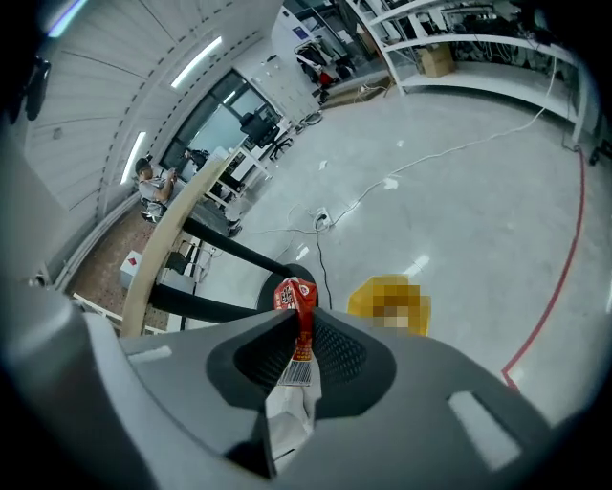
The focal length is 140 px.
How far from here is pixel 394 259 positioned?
20.13 inches

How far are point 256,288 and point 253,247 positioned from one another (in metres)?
0.41

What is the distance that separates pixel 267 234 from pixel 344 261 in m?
0.74

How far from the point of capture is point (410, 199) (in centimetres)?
55.1

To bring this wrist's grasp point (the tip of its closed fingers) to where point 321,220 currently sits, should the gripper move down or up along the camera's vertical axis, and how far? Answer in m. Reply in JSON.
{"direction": "up", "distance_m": 0.170}

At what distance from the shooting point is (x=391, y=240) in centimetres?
54.7

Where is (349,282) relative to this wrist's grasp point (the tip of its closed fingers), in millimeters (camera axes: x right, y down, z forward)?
(185, 128, 484)

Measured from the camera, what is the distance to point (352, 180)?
2.695ft

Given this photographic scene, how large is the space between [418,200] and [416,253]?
241 millimetres

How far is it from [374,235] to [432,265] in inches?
10.40

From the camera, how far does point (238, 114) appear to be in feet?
9.87

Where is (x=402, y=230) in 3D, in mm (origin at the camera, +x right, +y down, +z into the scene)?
(388, -43, 533)

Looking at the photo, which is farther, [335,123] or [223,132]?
[223,132]

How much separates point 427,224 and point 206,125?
525.3 cm

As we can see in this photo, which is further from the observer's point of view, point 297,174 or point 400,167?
point 297,174

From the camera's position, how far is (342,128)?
118.4 centimetres

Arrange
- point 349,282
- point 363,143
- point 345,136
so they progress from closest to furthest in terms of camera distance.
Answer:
point 349,282 → point 363,143 → point 345,136

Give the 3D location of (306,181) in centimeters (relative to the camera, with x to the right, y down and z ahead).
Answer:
(-1.0, -48.8, 114.1)

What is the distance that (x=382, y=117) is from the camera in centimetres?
89.7

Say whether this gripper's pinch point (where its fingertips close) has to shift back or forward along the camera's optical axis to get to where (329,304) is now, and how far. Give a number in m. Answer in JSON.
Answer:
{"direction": "forward", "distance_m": 0.495}

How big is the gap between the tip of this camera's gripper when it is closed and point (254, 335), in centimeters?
4.4

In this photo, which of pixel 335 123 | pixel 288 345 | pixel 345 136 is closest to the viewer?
pixel 288 345

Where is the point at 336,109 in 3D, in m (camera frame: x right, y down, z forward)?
(0.383, -1.769, 1.538)

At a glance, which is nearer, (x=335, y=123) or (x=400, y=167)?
(x=400, y=167)

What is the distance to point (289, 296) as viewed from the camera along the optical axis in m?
0.12

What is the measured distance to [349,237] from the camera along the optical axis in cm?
68.0

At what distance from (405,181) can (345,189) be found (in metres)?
0.34
